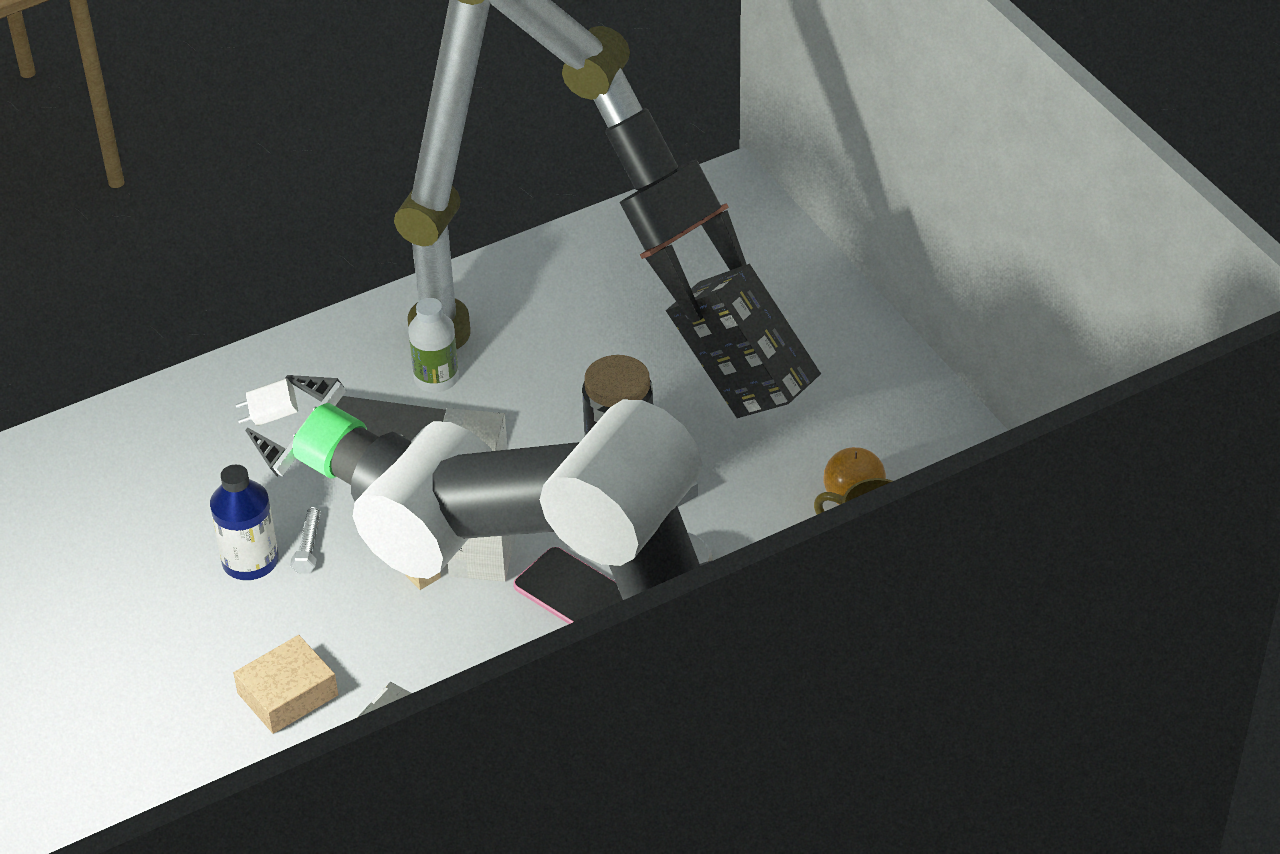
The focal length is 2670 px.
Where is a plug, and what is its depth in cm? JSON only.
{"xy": [270, 402], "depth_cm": 273.6}
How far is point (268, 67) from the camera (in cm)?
496.2
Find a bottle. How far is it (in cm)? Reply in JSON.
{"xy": [433, 347], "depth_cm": 313.2}
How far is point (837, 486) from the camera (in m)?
3.002
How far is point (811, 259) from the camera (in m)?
3.336
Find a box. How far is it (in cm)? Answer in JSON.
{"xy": [745, 343], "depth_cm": 297.9}
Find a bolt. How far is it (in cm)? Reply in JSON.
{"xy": [307, 542], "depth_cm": 299.6}
